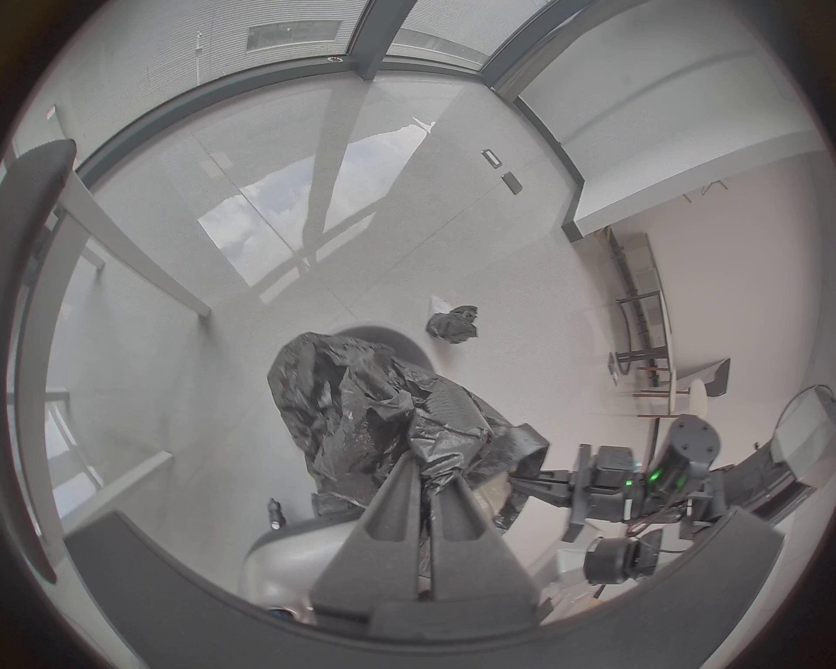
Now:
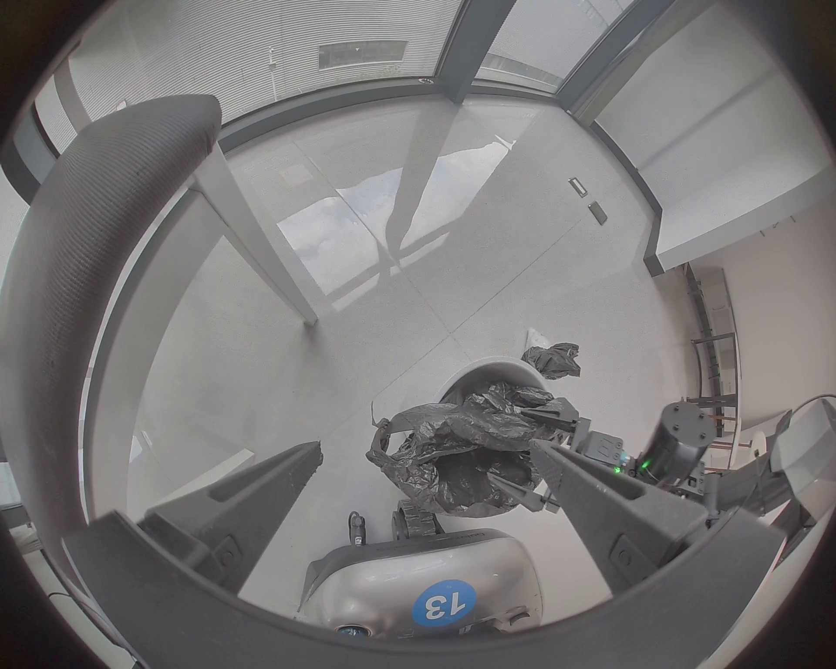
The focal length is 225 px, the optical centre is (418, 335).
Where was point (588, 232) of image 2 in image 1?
[500, 201]
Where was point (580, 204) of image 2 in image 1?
[493, 175]
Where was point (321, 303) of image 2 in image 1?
[220, 292]
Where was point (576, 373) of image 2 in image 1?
[474, 333]
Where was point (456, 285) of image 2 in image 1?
[352, 259]
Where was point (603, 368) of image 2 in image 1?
[520, 331]
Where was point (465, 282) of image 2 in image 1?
[361, 256]
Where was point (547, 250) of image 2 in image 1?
[453, 220]
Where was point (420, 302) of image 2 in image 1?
[313, 280]
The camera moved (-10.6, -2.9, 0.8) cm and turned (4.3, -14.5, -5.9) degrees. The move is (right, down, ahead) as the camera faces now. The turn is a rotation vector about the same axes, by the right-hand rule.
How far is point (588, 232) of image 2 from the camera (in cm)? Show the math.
Match in image 1: (500, 201)
Lens distortion: too large to triangulate
Estimated depth ≈ 80.8 cm
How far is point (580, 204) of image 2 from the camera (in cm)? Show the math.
Match in image 1: (493, 175)
Lens distortion: too large to triangulate
Estimated depth ≈ 84.0 cm
